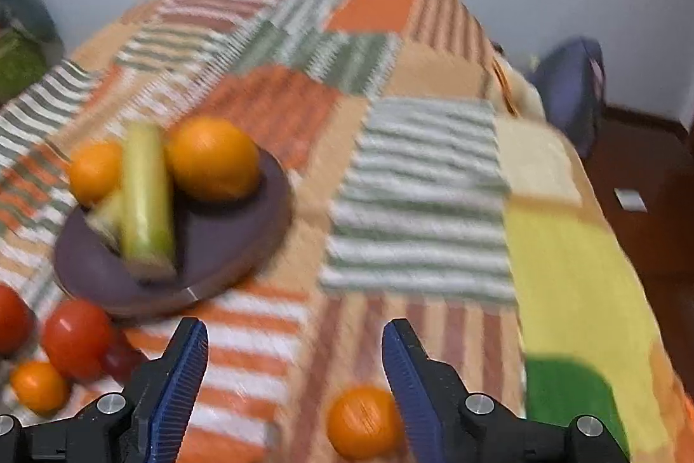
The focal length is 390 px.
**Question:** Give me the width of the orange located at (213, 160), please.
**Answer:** 6.4 centimetres

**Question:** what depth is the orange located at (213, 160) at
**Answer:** 25.7 centimetres

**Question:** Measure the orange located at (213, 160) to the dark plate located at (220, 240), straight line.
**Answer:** 5.5 centimetres

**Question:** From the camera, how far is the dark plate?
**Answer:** 26.8 centimetres

